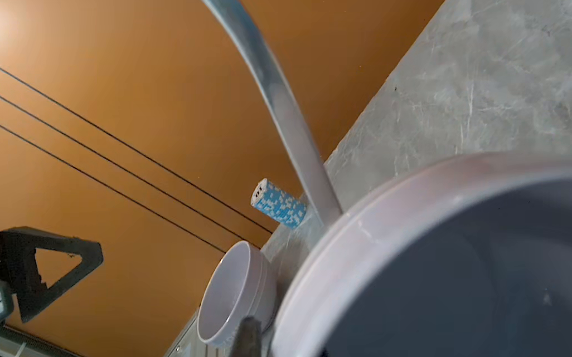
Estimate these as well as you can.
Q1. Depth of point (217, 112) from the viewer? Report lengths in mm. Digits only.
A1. 559

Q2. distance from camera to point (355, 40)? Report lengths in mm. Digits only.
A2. 542

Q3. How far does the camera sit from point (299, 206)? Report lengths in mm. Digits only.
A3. 530

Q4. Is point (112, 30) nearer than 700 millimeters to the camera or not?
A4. Yes

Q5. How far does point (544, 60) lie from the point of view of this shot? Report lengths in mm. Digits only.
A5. 306

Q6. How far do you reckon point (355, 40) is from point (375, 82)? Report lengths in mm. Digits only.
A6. 70

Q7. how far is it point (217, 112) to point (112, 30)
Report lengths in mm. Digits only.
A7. 178

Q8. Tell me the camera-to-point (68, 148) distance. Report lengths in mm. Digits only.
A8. 551

